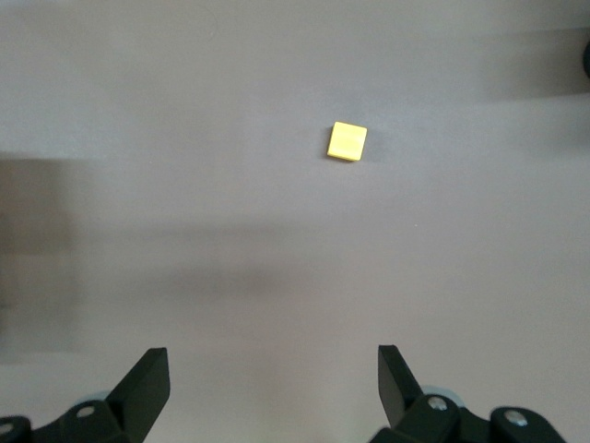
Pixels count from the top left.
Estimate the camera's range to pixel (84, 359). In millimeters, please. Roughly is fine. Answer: Approximately 656mm
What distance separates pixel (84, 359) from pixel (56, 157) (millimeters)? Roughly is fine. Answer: Approximately 369mm
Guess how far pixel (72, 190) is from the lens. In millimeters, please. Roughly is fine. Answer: Approximately 609mm
